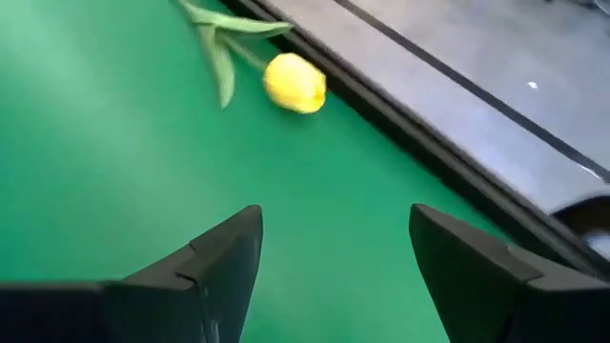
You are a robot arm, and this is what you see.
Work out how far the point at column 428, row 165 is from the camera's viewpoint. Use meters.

0.24

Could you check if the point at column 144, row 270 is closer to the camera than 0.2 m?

yep

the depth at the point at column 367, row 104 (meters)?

0.25

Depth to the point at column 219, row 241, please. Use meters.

0.08

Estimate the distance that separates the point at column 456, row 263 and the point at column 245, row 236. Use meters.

0.06

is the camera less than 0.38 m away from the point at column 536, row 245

yep

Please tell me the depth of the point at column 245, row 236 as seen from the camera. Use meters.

0.09

